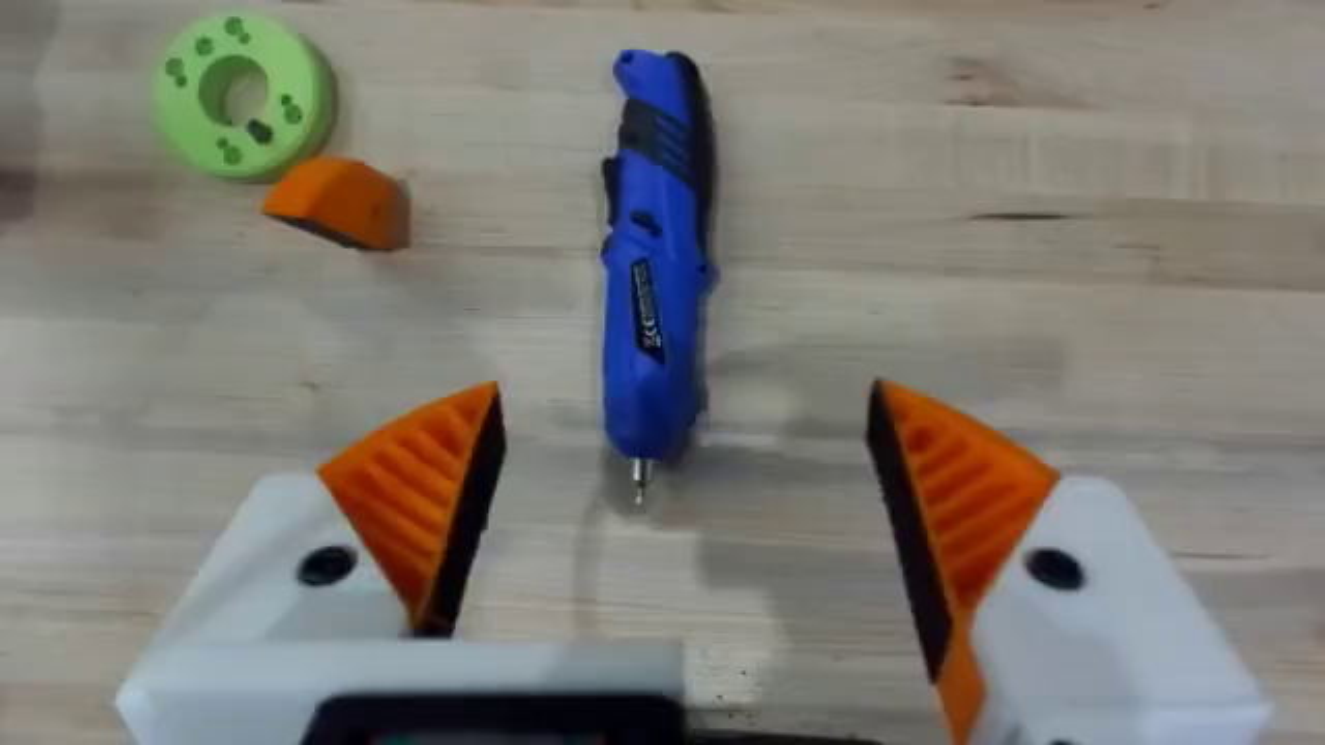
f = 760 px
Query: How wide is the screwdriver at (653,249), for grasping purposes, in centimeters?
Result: 5.4 centimeters.
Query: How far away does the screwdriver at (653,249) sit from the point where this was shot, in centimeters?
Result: 36.4 centimeters.
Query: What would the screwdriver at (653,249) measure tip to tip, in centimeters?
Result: 20.0 centimeters.
